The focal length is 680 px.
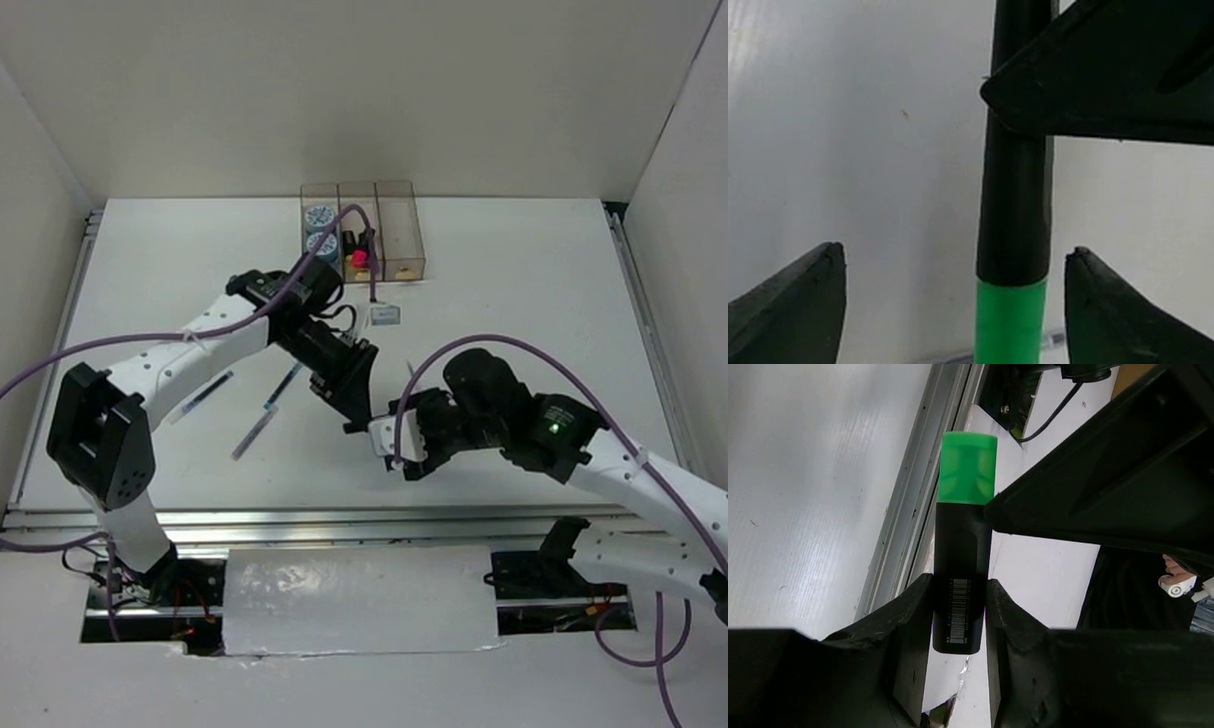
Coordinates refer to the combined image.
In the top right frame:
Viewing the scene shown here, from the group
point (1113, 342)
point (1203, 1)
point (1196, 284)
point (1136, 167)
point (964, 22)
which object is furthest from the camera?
point (1196, 284)

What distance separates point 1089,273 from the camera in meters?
0.12

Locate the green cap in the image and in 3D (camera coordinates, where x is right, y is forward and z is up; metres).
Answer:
(1005,349), at (0.008, 0.155, -0.038)

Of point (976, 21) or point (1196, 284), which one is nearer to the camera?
point (976, 21)

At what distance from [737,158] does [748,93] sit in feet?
0.10

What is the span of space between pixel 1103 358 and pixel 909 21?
0.26 metres

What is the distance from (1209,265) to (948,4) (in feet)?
0.82

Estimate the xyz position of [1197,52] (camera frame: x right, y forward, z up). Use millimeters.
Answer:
(43, 126, 24)

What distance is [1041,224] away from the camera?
151mm

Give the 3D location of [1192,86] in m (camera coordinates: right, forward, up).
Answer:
(0.042, 0.128, 0.018)

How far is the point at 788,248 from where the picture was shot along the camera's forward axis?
314mm

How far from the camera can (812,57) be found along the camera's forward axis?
12.25 inches

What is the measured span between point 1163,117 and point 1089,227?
271mm

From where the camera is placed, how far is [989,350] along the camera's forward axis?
15.6 centimetres

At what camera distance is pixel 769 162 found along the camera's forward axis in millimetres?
306

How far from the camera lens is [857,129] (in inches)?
12.78

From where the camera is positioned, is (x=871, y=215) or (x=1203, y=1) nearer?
(x=1203, y=1)

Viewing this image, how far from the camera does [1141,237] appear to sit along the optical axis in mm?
418
